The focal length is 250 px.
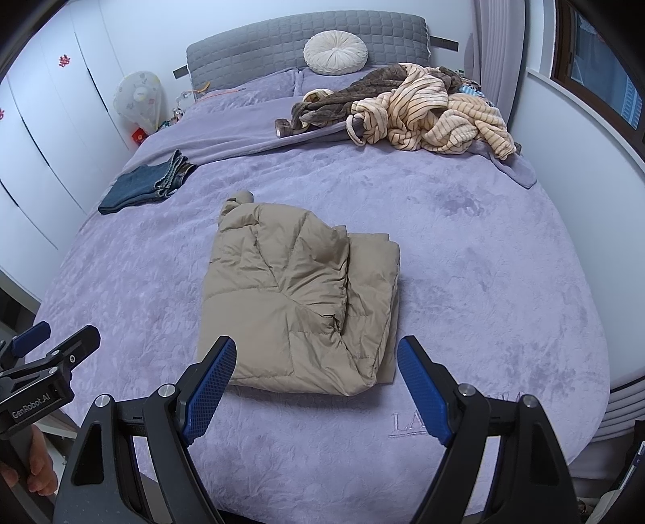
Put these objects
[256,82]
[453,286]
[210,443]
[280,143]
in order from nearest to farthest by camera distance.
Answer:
[210,443] < [453,286] < [280,143] < [256,82]

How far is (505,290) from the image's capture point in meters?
0.36

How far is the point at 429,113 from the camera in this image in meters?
0.54

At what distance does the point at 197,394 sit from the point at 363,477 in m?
0.29

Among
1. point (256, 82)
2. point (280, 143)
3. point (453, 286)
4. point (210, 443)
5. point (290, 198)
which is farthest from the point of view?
point (256, 82)

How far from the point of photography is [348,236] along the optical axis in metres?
0.37

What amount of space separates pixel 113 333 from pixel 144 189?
49.1 centimetres

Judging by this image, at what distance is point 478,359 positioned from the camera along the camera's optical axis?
0.30 meters

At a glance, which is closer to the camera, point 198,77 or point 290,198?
point 290,198

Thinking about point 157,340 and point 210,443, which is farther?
point 157,340

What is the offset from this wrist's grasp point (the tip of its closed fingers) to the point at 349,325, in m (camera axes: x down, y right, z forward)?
(0.025, 0.038, 0.163)

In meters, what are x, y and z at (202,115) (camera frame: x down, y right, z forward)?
(-0.821, -0.588, 0.982)

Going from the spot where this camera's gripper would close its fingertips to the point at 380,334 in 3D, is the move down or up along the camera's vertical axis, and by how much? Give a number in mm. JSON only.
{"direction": "down", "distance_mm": 33}

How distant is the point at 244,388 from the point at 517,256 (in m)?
0.57

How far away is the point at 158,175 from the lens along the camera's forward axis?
0.69 metres

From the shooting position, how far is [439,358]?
31.8 centimetres

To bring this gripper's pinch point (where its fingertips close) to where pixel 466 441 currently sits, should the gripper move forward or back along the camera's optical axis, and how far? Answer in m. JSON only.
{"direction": "back", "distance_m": 0.081}

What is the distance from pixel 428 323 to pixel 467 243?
0.20 m

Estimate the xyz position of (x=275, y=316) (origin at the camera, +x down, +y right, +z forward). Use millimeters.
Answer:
(49, -48, 285)

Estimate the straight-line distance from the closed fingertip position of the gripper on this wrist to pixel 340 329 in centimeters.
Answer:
15.8

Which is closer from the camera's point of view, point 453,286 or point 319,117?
point 453,286

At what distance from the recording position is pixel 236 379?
10.20 inches

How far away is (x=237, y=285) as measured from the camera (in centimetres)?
32.5

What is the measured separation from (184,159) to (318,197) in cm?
55.5

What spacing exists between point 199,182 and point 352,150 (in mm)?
473

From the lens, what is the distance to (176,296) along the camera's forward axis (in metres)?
0.45

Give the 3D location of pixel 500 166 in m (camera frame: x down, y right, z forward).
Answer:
(-0.328, 0.554, 0.538)
